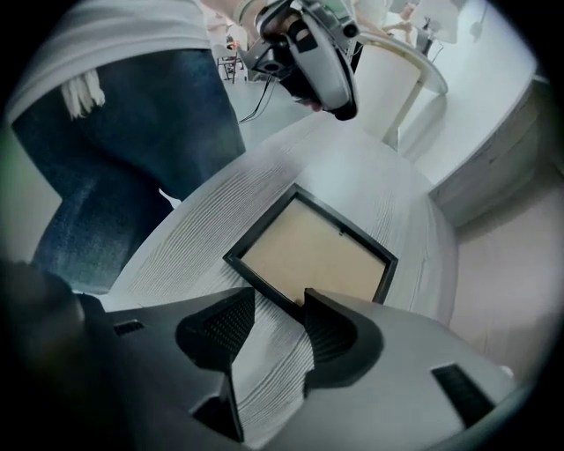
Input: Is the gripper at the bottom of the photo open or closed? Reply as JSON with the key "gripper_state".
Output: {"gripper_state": "open"}
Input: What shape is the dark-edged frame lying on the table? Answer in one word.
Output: Rectangular
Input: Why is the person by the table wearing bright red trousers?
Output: The trousers are dark blue, not red.
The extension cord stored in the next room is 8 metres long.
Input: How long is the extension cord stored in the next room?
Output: The extension cord in the next room is 8 metres long.
Input: What's the distance between the tan panel near [314, 252] and the surface at [249, 297]?
Output: ~7.6cm
Input: Camera distance of the tan panel near [314, 252]?
Output: ~13.4cm
Input: What's the depth to the surface at [372, 221]?
Output: ~15.4cm
